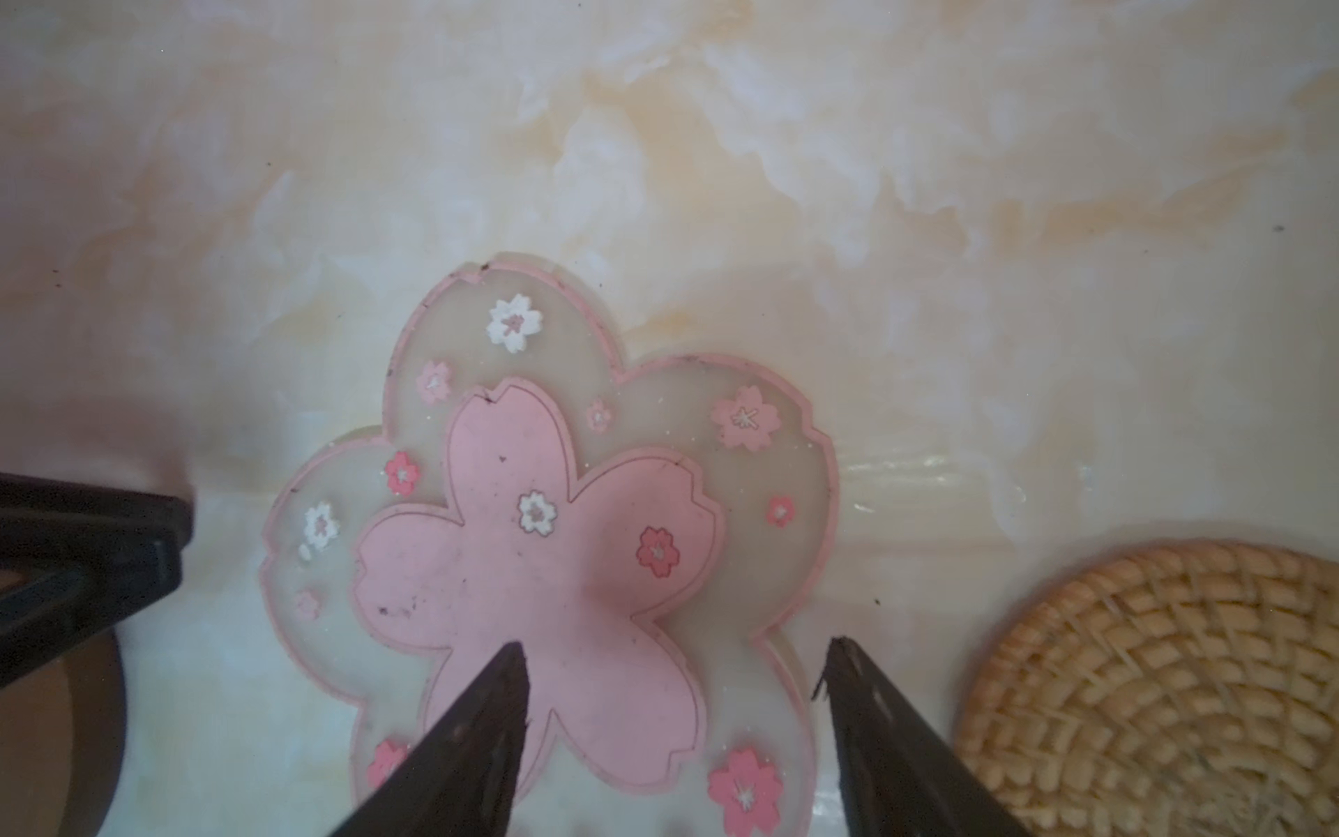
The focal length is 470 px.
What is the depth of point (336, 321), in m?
0.131
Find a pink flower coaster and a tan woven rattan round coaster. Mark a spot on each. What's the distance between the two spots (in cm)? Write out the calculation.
Pink flower coaster: at (630, 545), depth ≈ 11.5 cm
Tan woven rattan round coaster: at (1151, 710), depth ≈ 9.4 cm
Offset in the image plane ≈ 11.0 cm
Depth offset = 11.5 − 9.4 = 2.1 cm
Straight-line distance = √(offset in the image plane² + depth offset²) = √(11.0² + 2.1²) = 11.2 cm
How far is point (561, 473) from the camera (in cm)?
11.9
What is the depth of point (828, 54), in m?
0.113
